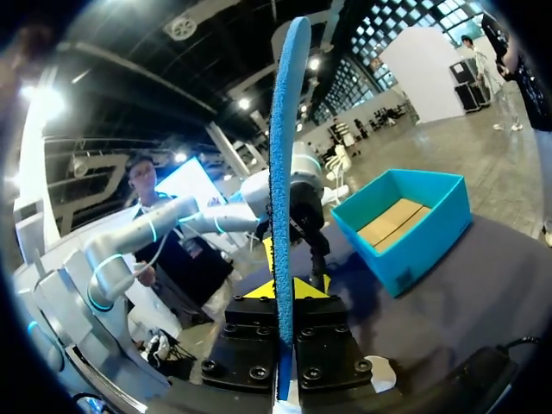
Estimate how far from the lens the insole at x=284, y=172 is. In camera coordinates, the insole at x=284, y=172 has a depth of 6.4 cm.
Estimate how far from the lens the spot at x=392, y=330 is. In camera coordinates, the spot at x=392, y=330 has a depth of 26.0 cm.
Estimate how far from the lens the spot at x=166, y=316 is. In camera coordinates, the spot at x=166, y=316 has a depth of 222.9 cm.
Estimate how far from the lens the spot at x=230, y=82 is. In camera coordinates, the spot at x=230, y=82 has a depth of 463.3 cm.
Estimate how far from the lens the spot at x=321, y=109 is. In camera coordinates, the spot at x=321, y=109 has a depth of 688.1 cm.
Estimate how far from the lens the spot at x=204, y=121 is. In camera coordinates, the spot at x=204, y=121 has a depth of 557.9 cm.
